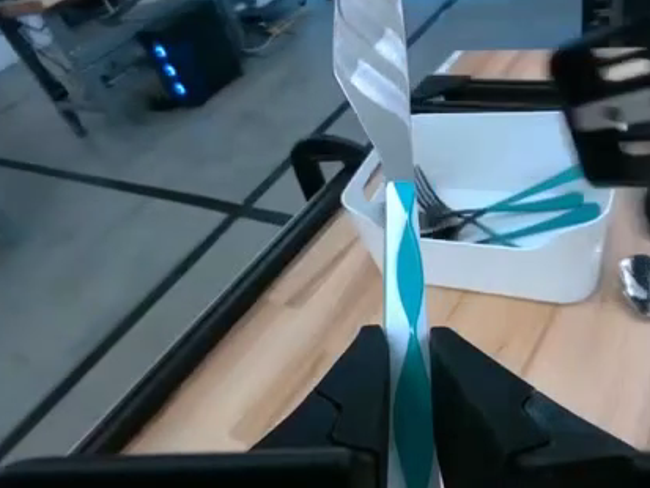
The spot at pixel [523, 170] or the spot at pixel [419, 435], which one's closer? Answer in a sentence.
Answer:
The spot at pixel [419, 435] is closer.
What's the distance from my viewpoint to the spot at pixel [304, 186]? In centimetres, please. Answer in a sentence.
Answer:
The spot at pixel [304, 186] sits about 61 centimetres away.
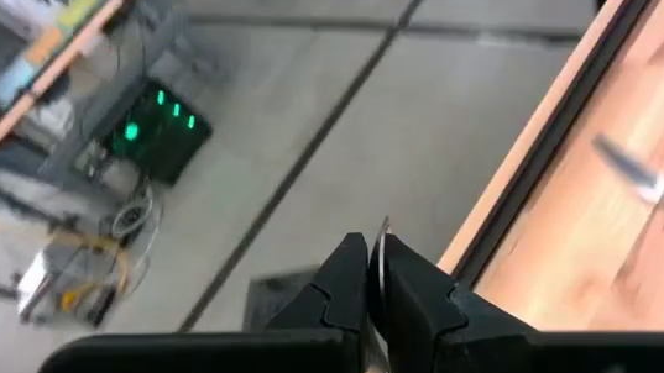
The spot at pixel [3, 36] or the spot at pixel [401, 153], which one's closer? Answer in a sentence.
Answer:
The spot at pixel [401, 153] is closer.
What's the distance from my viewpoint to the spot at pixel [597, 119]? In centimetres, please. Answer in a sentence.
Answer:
The spot at pixel [597, 119] sits about 40 centimetres away.
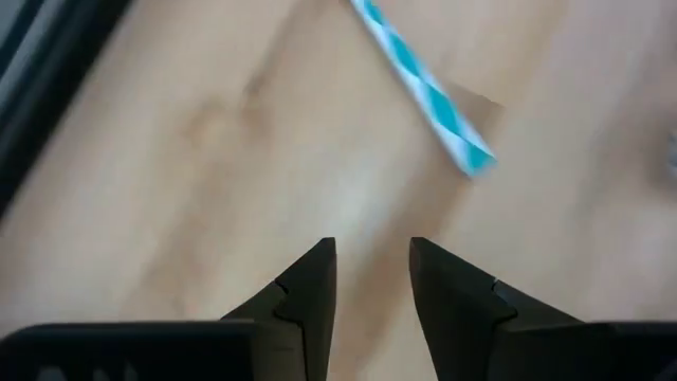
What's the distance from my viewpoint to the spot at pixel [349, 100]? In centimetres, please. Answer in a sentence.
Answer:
The spot at pixel [349, 100] sits about 18 centimetres away.
